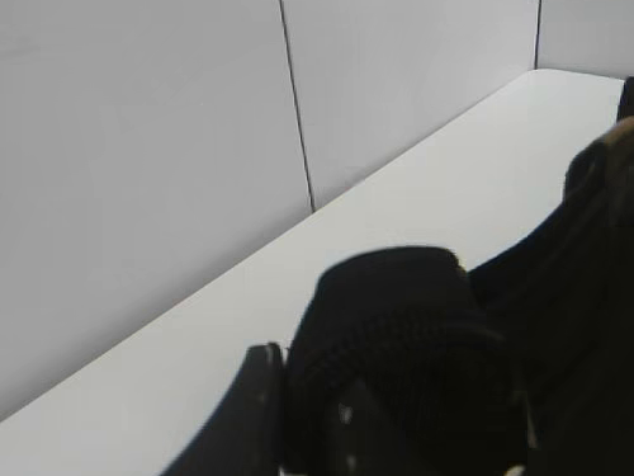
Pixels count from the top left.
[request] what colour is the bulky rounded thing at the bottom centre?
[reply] black
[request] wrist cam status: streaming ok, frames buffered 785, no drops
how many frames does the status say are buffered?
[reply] 785 frames
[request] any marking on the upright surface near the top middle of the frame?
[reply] A thin dark seam runs down it, nearly vertical.
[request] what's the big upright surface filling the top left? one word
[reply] wall
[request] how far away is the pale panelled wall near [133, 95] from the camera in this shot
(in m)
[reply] 0.434 metres
